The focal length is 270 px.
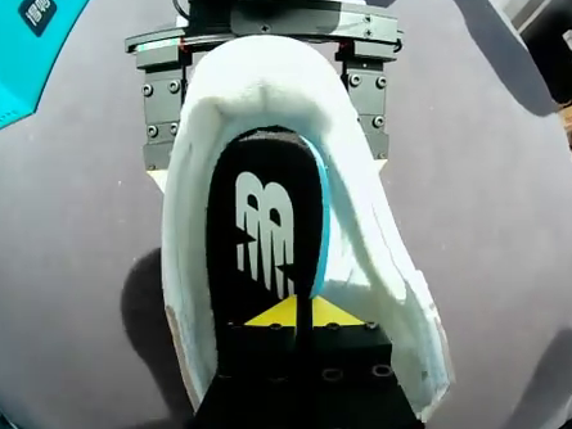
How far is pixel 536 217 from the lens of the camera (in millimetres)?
181

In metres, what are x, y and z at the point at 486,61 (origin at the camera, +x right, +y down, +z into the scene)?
(0.226, -0.171, 0.208)

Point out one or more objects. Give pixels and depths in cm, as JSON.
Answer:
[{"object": "black insole", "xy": [264, 239], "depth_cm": 12.1}]

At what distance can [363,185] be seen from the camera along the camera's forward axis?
0.10 meters

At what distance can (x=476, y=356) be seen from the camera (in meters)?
0.16

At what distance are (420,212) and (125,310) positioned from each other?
0.736 feet

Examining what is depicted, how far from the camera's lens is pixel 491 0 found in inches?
9.36

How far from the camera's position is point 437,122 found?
0.628 ft

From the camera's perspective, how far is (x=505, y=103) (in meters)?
0.20

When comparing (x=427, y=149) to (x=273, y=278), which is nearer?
(x=273, y=278)

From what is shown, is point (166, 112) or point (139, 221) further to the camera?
point (139, 221)

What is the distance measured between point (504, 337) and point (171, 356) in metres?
0.27

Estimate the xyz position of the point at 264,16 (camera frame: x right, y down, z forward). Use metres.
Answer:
(-0.011, -0.082, 0.091)

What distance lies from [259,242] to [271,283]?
2.0cm

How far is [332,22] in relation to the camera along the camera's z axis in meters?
0.09

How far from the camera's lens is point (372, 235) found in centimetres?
9.9

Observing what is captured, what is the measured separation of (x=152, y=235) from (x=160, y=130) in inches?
3.33

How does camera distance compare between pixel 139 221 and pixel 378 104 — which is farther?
pixel 139 221
